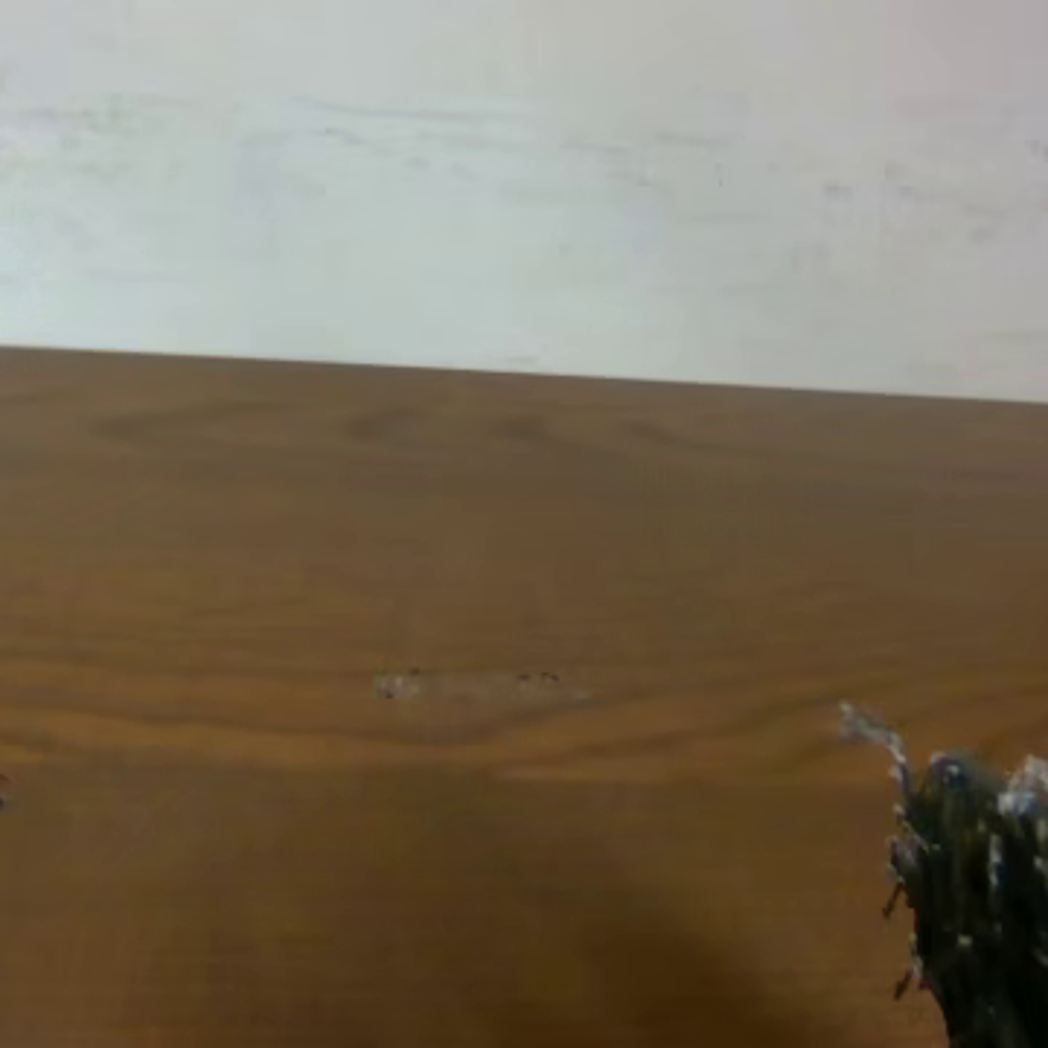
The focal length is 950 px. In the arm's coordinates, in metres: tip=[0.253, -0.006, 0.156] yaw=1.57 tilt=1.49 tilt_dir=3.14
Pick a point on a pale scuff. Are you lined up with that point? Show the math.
Pale scuff: at (473, 691)
Spot straight below the gripper: below the picture
Gap right in the picture ≈ 0.029 m
Gap up in the picture ≈ 0.215 m
Picture right, in the arm's axes = (cos(yaw), sin(yaw)) = (cos(1.57), sin(1.57)) = (0.001, 1.000)
Picture up, in the arm's axes = (-sin(yaw), cos(yaw)) = (-1.000, 0.001)
Move = gap right × picture right + gap up × picture up = 0.029 × (0.001, 1.000) + 0.215 × (-1.000, 0.001) = (-0.215, 0.029) m
Target = tip + move = (0.253, -0.006) + (-0.215, 0.029) = (0.038, 0.023) m
Distance to move = √((-0.215)² + 0.029²) = 0.217 m
Lined up (within 0.02 m)? 0.217 ≥ 0.02, so no
